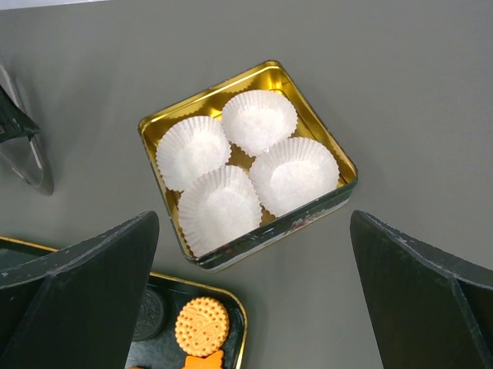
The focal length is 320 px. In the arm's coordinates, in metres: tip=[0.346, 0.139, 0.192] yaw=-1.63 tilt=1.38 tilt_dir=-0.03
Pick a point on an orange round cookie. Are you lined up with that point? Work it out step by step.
Orange round cookie: pixel (202, 323)
Spot straight below the gripper: (282, 287)
Offset right in the image ≈ -0.071 m
Offset up in the image ≈ -0.031 m
Image right, in the arm's axes = (cos(yaw), sin(yaw)) = (cos(-1.63), sin(-1.63)) = (-0.059, -0.998)
Image up, in the arm's axes = (-sin(yaw), cos(yaw)) = (0.998, -0.059)
Move = offset right × image right + offset up × image up = -0.071 × (-0.059, -0.998) + (-0.031) × (0.998, -0.059) = (-0.027, 0.073) m
New position = tip + move = (0.346, 0.139) + (-0.027, 0.073) = (0.319, 0.212) m
Distance to move = √((-0.027)² + 0.073²) = 0.078 m
Lined up (within 0.02 m)? 0.078 ≥ 0.02, so no
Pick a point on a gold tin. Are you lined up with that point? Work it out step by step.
Gold tin: pixel (270, 76)
Spot straight below the gripper: (282, 287)
Offset right in the image ≈ -0.003 m
Offset up in the image ≈ 0.225 m
Image right, in the arm's axes = (cos(yaw), sin(yaw)) = (cos(-1.63), sin(-1.63)) = (-0.059, -0.998)
Image up, in the arm's axes = (-sin(yaw), cos(yaw)) = (0.998, -0.059)
Move = offset right × image right + offset up × image up = -0.003 × (-0.059, -0.998) + 0.225 × (0.998, -0.059) = (0.225, -0.010) m
New position = tip + move = (0.346, 0.139) + (0.225, -0.010) = (0.571, 0.129) m
Distance to move = √(0.225² + (-0.010)²) = 0.225 m
Lined up (within 0.02 m)? 0.225 ≥ 0.02, so no
